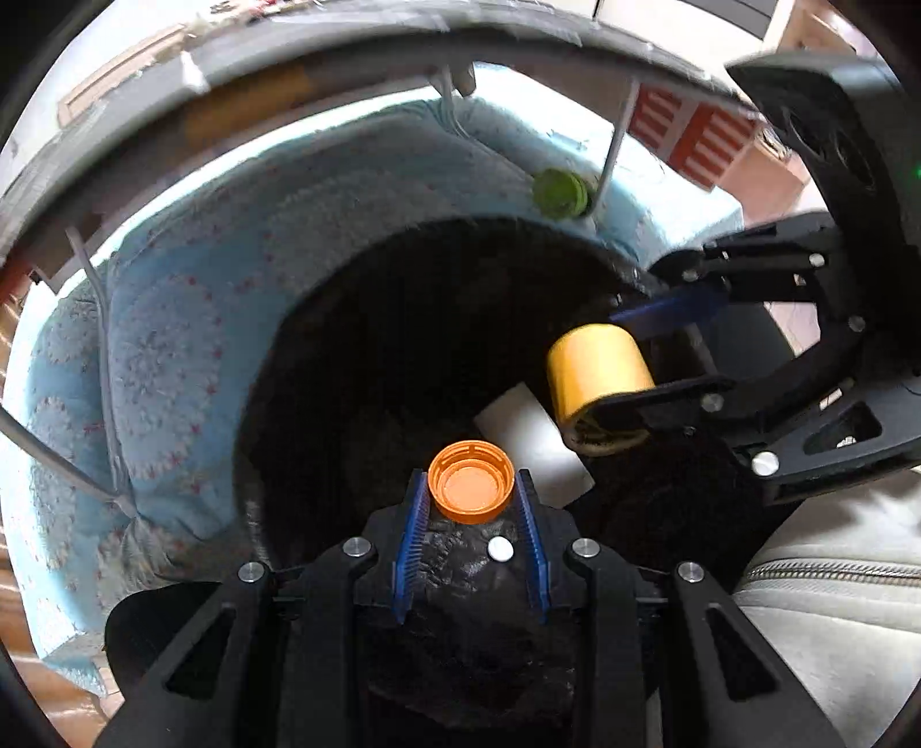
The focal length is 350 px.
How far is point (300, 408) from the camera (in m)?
0.141
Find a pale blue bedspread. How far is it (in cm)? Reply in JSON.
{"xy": [184, 321], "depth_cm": 28.1}
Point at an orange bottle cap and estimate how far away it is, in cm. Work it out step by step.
Pixel: (471, 489)
Edge pixels: (471, 440), (471, 524)
Apparent span = 524 - 440 = 84 px
Physical span ≈ 3.0 cm
Distance from the camera = focal length · physical span / apparent span = 350 · 3.0 / 84 = 12.5 cm
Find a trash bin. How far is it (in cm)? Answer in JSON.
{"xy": [368, 321], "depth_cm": 16.3}
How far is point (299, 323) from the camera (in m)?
0.131
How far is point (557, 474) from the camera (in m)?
0.269
